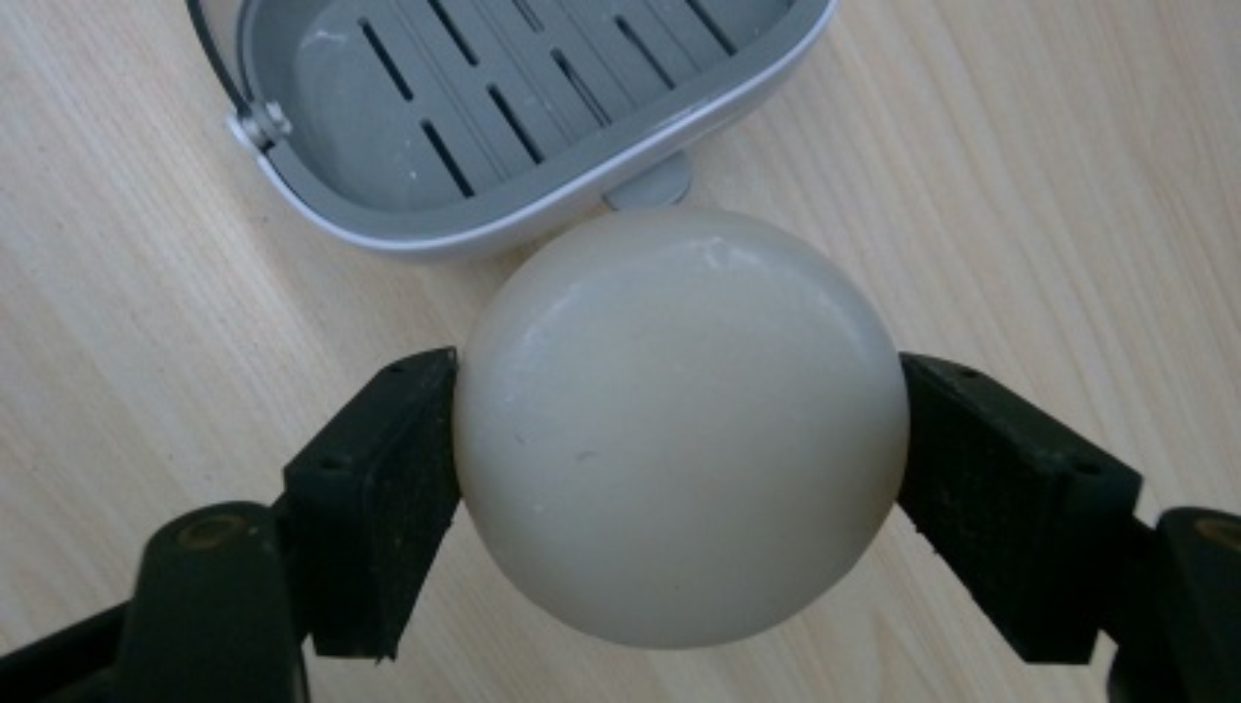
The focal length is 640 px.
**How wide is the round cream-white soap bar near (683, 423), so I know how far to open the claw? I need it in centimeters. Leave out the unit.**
5.9

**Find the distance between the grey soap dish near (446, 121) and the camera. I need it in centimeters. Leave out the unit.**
14.7

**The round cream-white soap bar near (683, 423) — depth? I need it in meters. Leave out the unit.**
0.076

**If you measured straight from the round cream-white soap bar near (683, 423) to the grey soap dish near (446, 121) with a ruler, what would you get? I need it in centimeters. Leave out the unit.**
10.5

